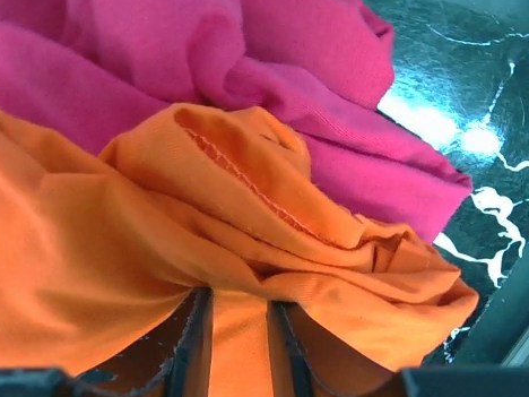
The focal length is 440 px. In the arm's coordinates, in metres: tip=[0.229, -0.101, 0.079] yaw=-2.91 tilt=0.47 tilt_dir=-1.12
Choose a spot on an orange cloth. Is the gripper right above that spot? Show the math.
Orange cloth: pixel (75, 249)
Going straight down, the gripper lands at: (238, 294)
Gap right in the image ≈ -0.047 m
Gap up in the image ≈ 0.021 m
Image right, in the arm's axes = (cos(yaw), sin(yaw)) = (cos(-2.91), sin(-2.91)) = (-0.973, -0.230)
Image up, in the arm's axes = (-sin(yaw), cos(yaw)) = (0.230, -0.973)
Move = gap right · image right + gap up · image up = -0.047 · (-0.973, -0.230) + 0.021 · (0.230, -0.973) = (0.051, -0.010) m
Goal = tip + move = (0.229, -0.101) + (0.051, -0.010) = (0.280, -0.111) m
Distance to move = √(0.051² + (-0.010)²) = 0.052 m
Lined up (within 0.02 m)? 0.052 ≥ 0.02, so no
